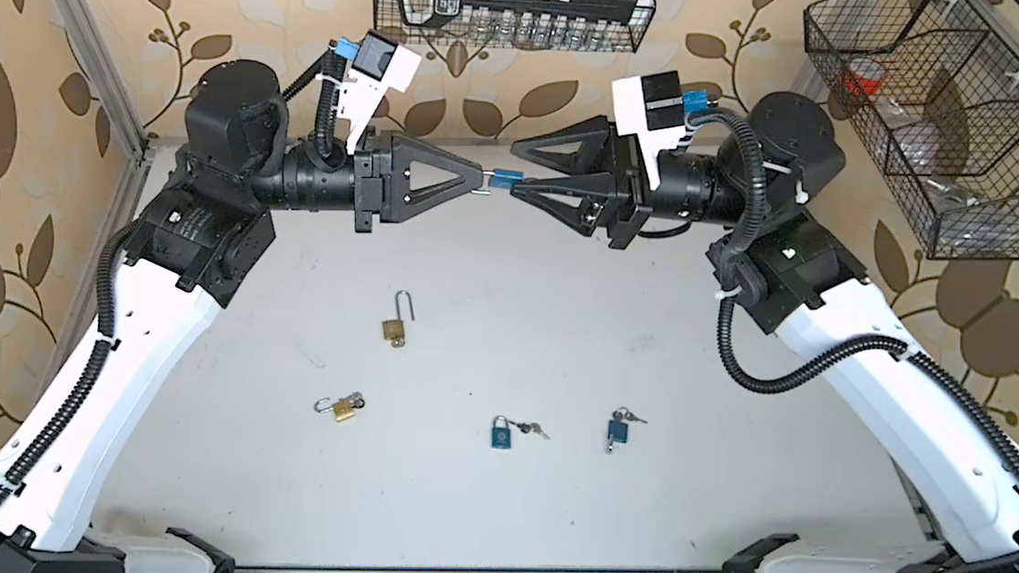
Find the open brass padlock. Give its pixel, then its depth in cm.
(393, 330), 98.4 cm
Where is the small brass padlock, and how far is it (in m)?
(343, 408), 0.904 m
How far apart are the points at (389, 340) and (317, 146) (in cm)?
53.4
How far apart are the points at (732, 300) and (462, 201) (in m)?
0.218
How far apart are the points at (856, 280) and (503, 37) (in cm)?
54.2
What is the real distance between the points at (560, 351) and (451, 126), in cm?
47.9
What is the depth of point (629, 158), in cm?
52.3
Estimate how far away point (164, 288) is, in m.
0.456
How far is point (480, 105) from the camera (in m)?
1.210
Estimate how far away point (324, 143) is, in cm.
49.5
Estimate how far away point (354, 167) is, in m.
0.488
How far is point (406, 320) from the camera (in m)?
0.999
